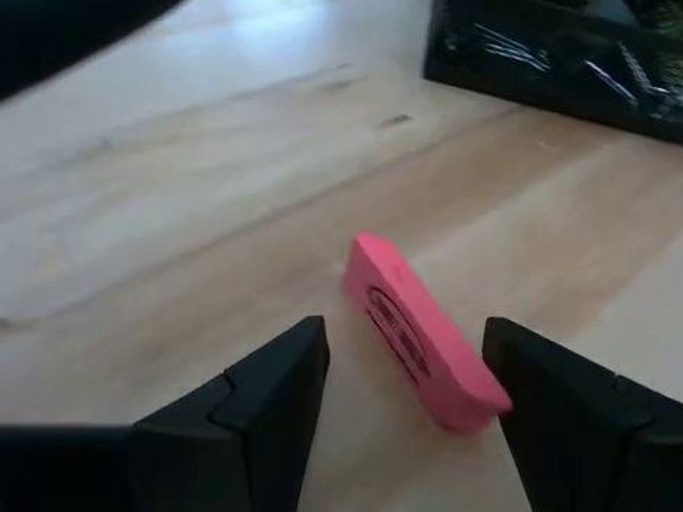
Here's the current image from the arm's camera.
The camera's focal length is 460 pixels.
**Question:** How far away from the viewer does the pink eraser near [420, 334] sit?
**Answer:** 9.3 cm

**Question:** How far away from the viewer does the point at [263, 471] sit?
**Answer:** 6.6 cm

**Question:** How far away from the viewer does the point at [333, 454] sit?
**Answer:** 9.0 cm

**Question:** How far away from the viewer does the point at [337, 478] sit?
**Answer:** 8.8 cm

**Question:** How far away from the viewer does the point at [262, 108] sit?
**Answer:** 13.1 cm

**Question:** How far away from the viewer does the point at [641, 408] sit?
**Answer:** 6.1 cm

